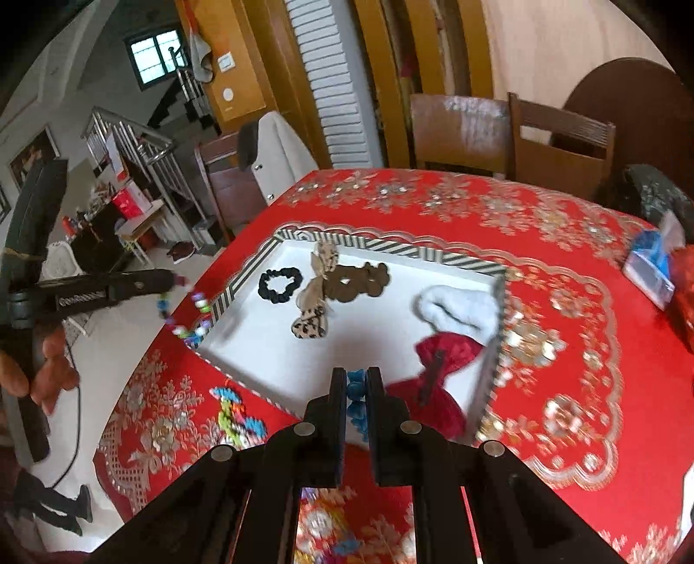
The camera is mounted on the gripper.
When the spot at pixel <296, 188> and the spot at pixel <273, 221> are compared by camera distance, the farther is the spot at pixel <296, 188>.
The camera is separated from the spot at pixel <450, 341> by 9.4 inches.
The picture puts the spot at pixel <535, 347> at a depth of 9.3 inches.
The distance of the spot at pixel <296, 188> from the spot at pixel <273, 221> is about 5.5 inches.
